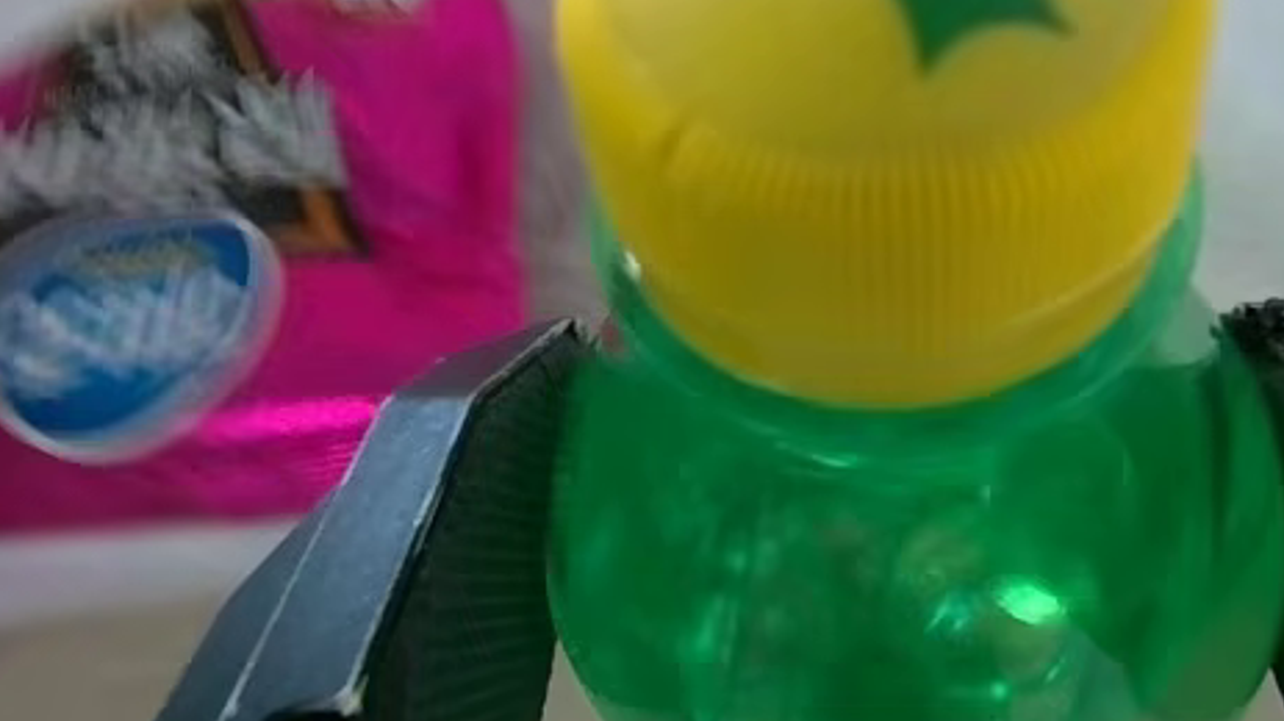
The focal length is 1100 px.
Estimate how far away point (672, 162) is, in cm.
5.9
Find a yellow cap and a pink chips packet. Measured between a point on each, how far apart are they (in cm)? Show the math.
Yellow cap: pixel (888, 20), depth ≈ 6.0 cm
Pink chips packet: pixel (223, 214), depth ≈ 19.0 cm
Gap across the image ≈ 10.6 cm
Depth gap = 19.0 − 6.0 = 13.0 cm
Distance = √(gap across the image² + depth gap²) = √(10.6² + 13.0²) = 16.8 cm
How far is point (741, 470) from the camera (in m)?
0.072
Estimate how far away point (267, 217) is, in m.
0.191
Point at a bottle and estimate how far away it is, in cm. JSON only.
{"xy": [919, 575], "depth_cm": 7.0}
